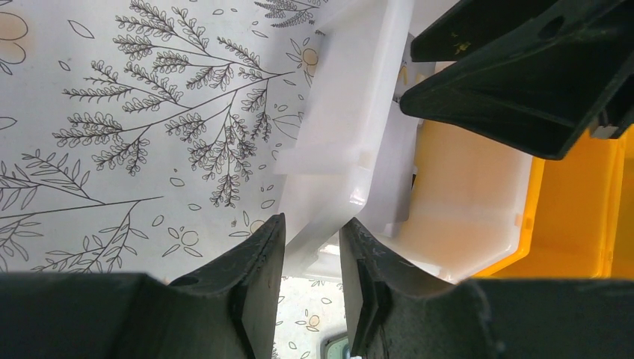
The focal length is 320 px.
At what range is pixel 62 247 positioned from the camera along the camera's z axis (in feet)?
0.449

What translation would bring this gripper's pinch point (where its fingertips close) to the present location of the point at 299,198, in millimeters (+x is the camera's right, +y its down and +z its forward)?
(-8, -11, 16)

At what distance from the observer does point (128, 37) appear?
0.485 ft

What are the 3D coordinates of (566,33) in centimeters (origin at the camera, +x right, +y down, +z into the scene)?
(8.5, -5.1, 10.9)

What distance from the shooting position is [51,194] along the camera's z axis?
135 mm

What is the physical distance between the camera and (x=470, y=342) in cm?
3.2

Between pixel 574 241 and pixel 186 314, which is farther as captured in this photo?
pixel 574 241

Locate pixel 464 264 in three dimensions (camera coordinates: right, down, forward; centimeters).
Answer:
(8.6, 4.8, 18.8)

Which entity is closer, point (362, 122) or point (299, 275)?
point (362, 122)

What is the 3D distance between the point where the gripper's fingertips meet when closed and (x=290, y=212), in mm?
27

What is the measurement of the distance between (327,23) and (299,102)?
0.160 feet

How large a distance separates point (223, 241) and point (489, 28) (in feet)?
0.593

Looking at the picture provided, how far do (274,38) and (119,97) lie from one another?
8.8 cm

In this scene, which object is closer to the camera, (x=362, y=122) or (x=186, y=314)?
(x=186, y=314)

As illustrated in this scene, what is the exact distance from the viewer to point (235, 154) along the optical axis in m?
0.175

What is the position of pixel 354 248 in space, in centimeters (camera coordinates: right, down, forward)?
(1.1, 2.0, 10.0)

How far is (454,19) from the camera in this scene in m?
0.169

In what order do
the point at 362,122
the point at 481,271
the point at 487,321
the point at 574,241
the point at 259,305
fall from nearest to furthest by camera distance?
the point at 487,321 → the point at 259,305 → the point at 362,122 → the point at 481,271 → the point at 574,241

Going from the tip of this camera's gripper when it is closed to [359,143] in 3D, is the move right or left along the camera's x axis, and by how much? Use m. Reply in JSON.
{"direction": "right", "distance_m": 0.018}

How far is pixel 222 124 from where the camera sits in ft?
0.560

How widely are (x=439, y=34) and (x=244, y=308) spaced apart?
0.587 ft

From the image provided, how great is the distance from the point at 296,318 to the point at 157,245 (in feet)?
0.304

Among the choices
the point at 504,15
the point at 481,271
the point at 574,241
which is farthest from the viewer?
the point at 574,241

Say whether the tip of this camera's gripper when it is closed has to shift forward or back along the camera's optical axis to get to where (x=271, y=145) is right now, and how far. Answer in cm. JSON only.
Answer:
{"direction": "forward", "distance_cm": 3.6}

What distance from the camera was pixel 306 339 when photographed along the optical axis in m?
0.200

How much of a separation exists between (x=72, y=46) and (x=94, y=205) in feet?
0.227

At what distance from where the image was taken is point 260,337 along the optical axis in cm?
8.1
